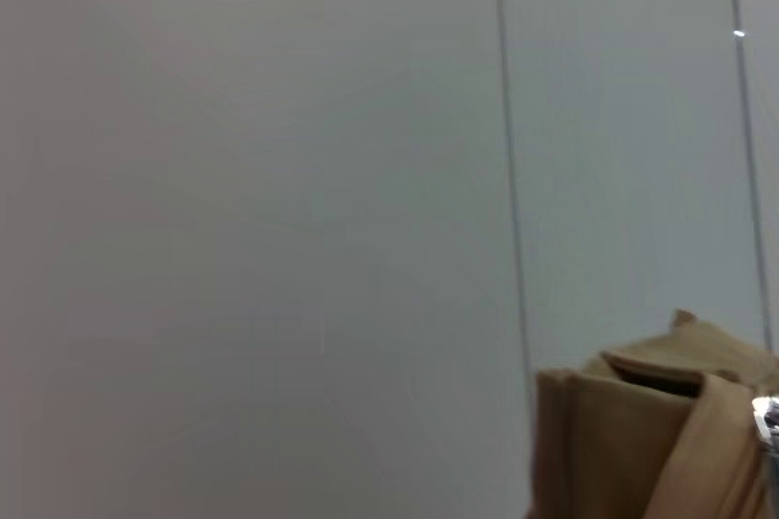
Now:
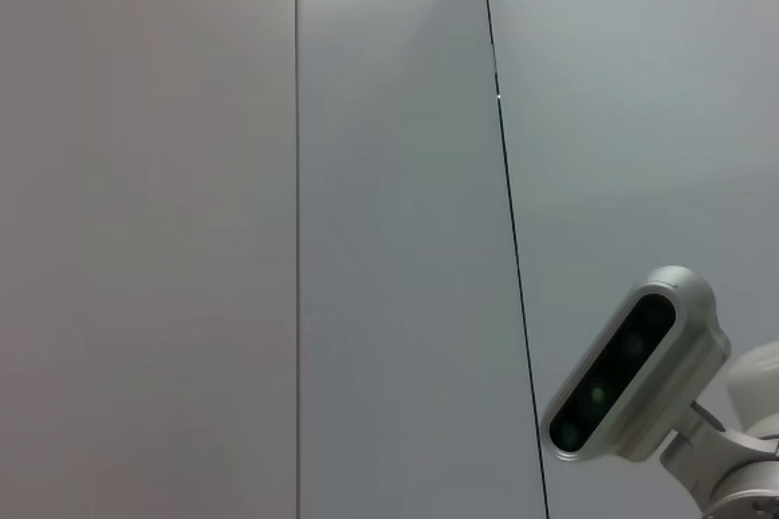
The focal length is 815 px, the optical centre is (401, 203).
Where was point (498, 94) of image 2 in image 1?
out of view
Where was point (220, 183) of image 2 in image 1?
out of view
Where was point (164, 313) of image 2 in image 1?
out of view
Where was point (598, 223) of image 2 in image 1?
out of view
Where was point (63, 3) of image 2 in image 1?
out of view
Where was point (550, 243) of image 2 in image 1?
out of view
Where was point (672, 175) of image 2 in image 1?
out of view
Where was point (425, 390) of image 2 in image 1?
[624, 59]
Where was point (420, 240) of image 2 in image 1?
out of view
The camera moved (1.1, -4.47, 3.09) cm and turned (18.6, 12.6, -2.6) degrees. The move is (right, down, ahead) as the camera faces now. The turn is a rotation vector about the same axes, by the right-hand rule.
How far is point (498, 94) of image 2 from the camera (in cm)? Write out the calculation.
Match in image 1: out of view, so can't triangulate
Depth: about 99.5 cm
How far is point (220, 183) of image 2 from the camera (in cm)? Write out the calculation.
Match in image 1: out of view, so can't triangulate
Depth: about 56.8 cm
